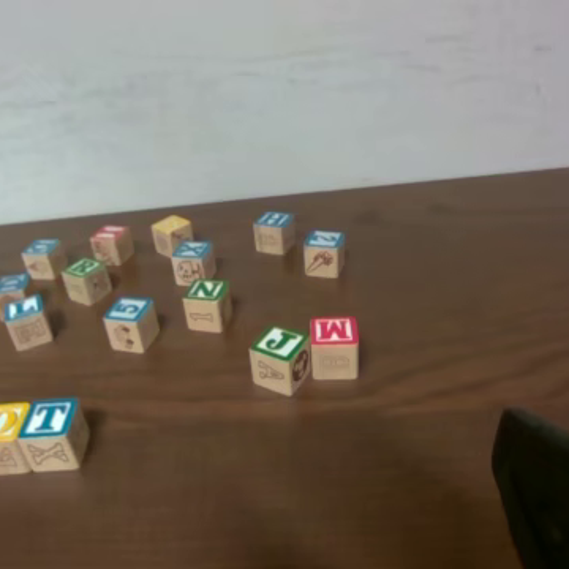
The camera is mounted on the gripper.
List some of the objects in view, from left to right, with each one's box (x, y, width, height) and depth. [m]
- wooden letter block: [5, 296, 47, 55]; 0.406 m
- wooden letter block: [17, 398, 73, 75]; 0.292 m
- wooden letter block: [22, 239, 46, 41]; 0.500 m
- wooden letter block: [63, 258, 49, 49]; 0.453 m
- wooden letter block: [104, 297, 56, 55]; 0.380 m
- wooden letter block: [152, 215, 41, 41]; 0.503 m
- wooden letter block: [172, 242, 45, 44]; 0.451 m
- wooden letter block: [183, 280, 49, 53]; 0.390 m
- wooden letter block: [250, 327, 60, 68]; 0.324 m
- wooden letter block: [253, 212, 43, 42]; 0.483 m
- wooden letter block: [303, 231, 42, 47]; 0.437 m
- wooden letter block: [311, 318, 48, 61]; 0.329 m

